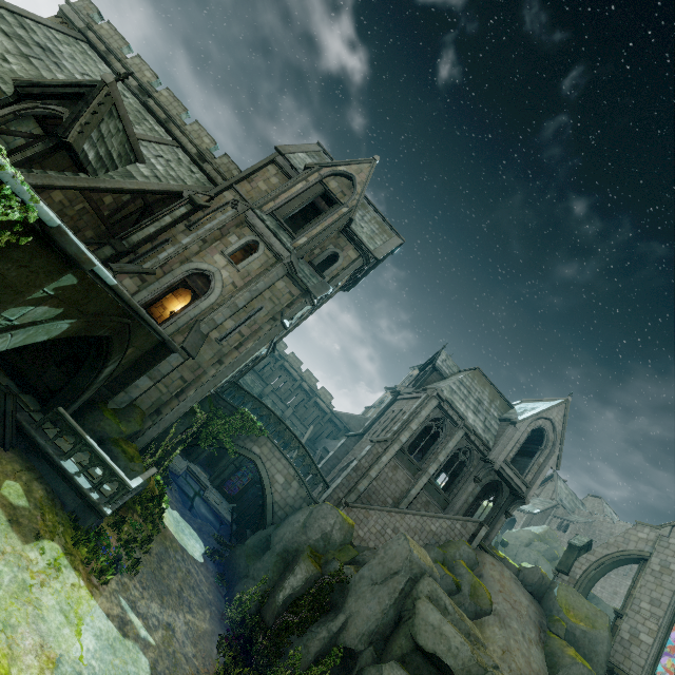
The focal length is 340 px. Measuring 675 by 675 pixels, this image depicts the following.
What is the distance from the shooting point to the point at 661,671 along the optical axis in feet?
66.6

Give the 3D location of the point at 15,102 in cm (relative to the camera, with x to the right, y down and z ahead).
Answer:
(-1302, -948, 1364)

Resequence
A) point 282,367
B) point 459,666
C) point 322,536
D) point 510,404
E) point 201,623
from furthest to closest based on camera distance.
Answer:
1. point 282,367
2. point 510,404
3. point 322,536
4. point 201,623
5. point 459,666

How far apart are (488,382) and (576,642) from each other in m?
18.4

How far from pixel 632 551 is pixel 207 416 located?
2943cm

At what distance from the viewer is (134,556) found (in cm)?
1263

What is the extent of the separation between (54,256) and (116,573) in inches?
418

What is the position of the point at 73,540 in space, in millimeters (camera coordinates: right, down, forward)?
(-7987, 6138, 10203)

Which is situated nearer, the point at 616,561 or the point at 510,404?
the point at 616,561

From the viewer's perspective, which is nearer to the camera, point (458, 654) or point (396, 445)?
point (458, 654)

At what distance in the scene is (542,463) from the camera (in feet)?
91.4

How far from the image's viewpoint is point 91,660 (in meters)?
8.19

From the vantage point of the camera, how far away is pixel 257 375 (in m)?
39.2

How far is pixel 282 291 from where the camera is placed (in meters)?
19.3

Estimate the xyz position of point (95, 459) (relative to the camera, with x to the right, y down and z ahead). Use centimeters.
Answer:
(-821, 413, 1145)

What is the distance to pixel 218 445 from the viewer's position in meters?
19.7

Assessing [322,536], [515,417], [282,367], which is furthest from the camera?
[282,367]

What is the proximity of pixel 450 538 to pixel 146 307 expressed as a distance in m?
23.8

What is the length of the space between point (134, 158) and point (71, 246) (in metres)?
16.3

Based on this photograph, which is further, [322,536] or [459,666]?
[322,536]

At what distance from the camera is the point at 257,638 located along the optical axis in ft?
48.2

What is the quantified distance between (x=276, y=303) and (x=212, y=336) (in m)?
3.92

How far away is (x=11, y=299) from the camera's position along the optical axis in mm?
5785
